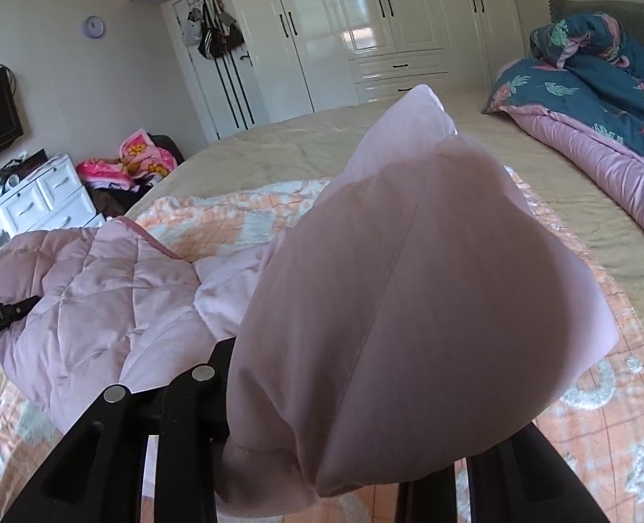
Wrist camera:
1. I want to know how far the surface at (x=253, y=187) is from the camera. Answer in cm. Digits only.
74.8
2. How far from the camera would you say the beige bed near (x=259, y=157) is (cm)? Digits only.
97.3
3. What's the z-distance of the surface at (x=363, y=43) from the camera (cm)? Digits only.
188.4
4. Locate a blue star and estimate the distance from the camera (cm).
No blue star visible.
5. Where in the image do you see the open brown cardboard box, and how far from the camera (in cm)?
Open brown cardboard box not visible.
